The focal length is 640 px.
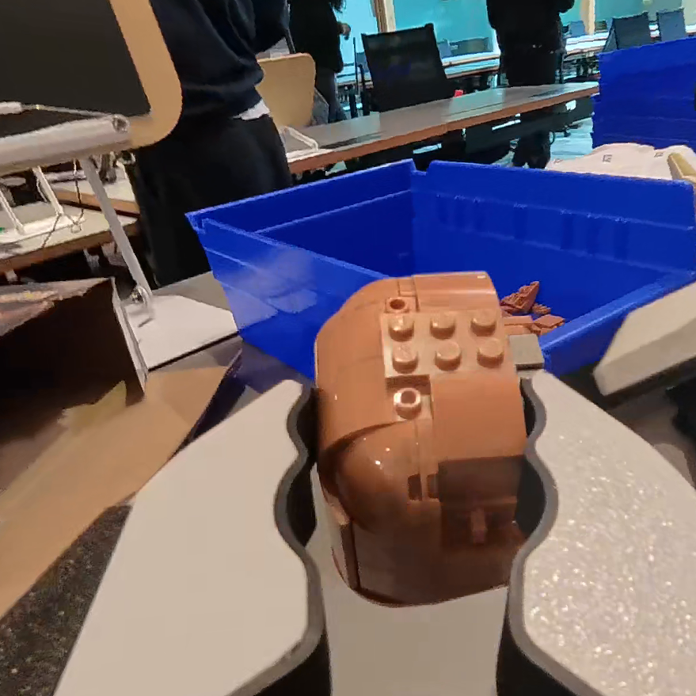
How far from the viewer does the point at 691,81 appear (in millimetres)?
887

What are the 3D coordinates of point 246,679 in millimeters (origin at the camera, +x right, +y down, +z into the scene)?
(-11, 36, 65)

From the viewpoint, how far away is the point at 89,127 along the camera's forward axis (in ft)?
1.844

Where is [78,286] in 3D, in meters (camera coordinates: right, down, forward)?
(-0.172, -0.036, 0.449)

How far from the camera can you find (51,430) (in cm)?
43.4

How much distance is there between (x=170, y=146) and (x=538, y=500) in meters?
1.293

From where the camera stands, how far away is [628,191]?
408 mm

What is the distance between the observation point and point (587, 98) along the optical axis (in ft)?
10.450

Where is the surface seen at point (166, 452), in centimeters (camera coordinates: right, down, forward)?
(-10.4, 6.4, 38.3)

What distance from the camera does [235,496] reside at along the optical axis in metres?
0.094

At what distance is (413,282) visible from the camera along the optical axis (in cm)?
13.5

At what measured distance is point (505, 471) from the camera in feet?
0.360

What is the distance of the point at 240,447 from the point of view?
0.106m
